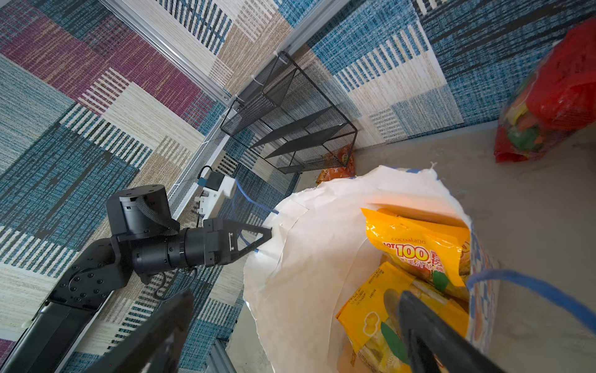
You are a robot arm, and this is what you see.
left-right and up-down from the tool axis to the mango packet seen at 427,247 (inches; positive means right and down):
(7, 4)
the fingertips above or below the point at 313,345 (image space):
above
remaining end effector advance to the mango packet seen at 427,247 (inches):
5
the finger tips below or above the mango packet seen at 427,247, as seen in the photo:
below
